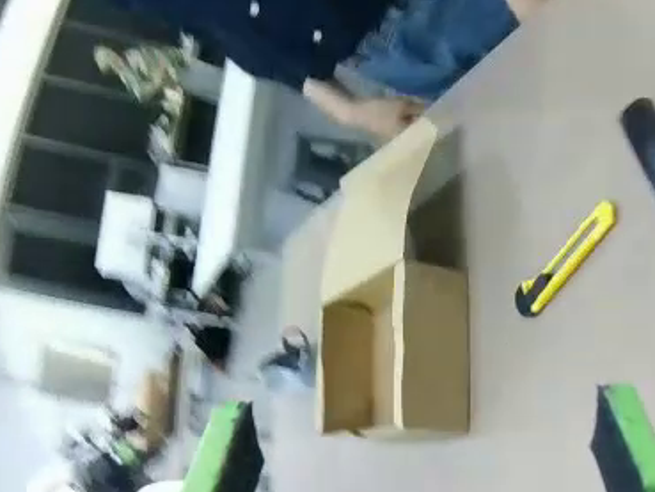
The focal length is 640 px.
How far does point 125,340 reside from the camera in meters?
6.051

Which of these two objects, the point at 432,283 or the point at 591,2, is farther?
the point at 432,283

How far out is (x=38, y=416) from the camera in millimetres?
5501

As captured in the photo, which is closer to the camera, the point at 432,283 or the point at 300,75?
the point at 432,283

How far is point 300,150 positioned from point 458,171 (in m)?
2.466

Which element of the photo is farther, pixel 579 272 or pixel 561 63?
pixel 561 63

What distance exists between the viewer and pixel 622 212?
0.501m

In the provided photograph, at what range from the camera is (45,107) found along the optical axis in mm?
6491

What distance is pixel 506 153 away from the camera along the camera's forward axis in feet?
2.232

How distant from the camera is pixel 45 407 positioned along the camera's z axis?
218.81 inches

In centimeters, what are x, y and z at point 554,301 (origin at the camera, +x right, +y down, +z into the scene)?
(21.0, 5.2, 56.6)

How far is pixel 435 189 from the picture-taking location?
32.16 inches

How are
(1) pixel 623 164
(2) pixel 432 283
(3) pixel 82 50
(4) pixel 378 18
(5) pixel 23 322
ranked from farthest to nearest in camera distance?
(3) pixel 82 50 > (5) pixel 23 322 > (4) pixel 378 18 > (2) pixel 432 283 > (1) pixel 623 164

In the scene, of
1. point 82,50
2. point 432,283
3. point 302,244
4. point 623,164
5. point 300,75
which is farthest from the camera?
point 82,50

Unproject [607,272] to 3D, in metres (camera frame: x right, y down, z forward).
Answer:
(0.238, 0.024, 0.507)

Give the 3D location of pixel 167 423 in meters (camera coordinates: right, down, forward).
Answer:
(-0.639, 0.698, 2.413)

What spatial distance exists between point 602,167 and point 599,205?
0.122 feet

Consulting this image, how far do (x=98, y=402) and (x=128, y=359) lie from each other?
52.1cm

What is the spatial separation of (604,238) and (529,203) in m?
0.122

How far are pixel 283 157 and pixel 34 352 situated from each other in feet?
12.741

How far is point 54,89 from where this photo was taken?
6564 millimetres

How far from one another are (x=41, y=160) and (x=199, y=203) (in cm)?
264.9

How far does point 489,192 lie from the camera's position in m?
0.703
